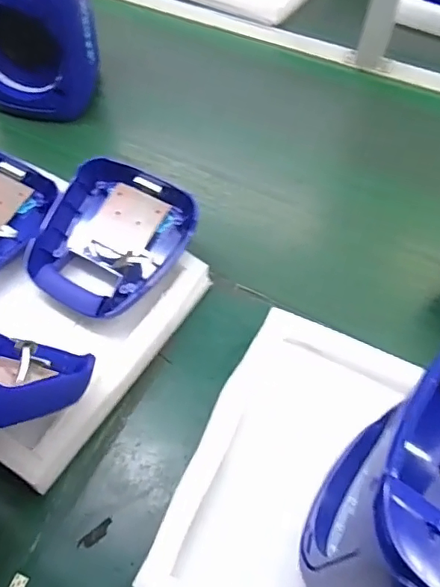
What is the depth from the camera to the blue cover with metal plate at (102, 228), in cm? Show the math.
Edges: (152, 175), (71, 310)
Actual size across the view ≈ 18.3 cm
Apparent size = √((152 - 71)² + (310 - 175)²) = 157 px
Focal length ≈ 520 px
Depth = focal length × actual size / apparent size = 520 × 18.3 / 157 = 60.6 cm
